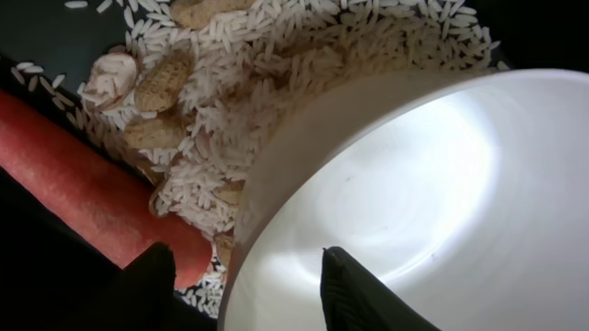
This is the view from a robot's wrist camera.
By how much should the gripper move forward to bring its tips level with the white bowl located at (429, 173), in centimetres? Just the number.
3.8
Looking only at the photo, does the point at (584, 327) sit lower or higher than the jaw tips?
lower
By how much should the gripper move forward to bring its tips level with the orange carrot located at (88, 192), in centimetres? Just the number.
2.6
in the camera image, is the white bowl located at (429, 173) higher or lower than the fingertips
higher
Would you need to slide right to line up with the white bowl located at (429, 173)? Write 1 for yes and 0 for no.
1
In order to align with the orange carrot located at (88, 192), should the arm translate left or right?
left
